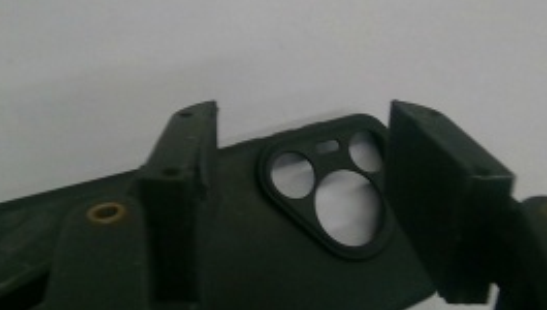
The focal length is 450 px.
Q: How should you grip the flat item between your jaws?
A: Gently, by its edges, without bending it.
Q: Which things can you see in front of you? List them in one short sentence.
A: I can see a dark phone case on a pale surface, and the two dark jaws of my gripper.
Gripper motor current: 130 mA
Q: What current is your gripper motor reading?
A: My gripper motor current reads 130 mA.
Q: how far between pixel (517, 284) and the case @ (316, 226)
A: 10.0 cm
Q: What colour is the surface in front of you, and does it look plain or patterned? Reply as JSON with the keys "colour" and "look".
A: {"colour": "white", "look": "plain"}
